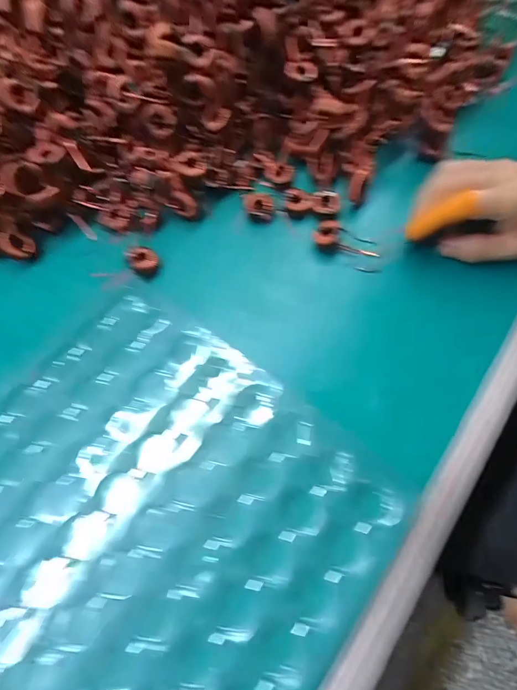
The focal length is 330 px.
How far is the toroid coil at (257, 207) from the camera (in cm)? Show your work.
Edges: (243, 206), (275, 206)
True size ≈ 2.9 cm
Apparent size = 275 - 243 = 32 px
Distance from the camera = focal length * true size / apparent size = 330 * 2.9 / 32 = 29.9 cm
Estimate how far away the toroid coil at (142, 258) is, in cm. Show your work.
Edges: (126, 260), (159, 260)
True size ≈ 2.9 cm
Apparent size = 159 - 126 = 33 px
Distance from the camera = focal length * true size / apparent size = 330 * 2.9 / 33 = 29.0 cm
